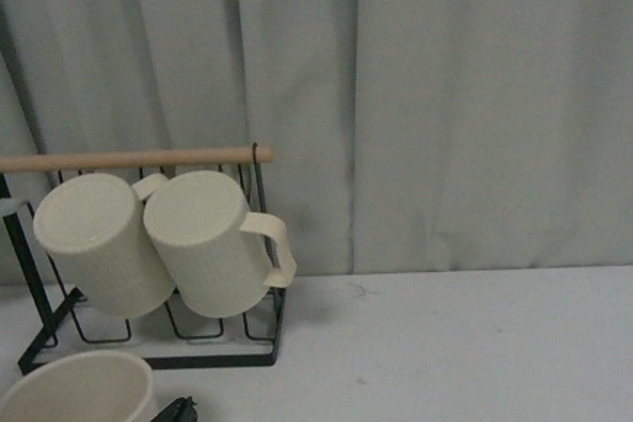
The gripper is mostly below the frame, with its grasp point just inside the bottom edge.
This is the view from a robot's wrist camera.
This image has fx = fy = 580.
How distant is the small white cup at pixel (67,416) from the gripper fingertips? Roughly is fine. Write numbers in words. Thirty-seven centimetres
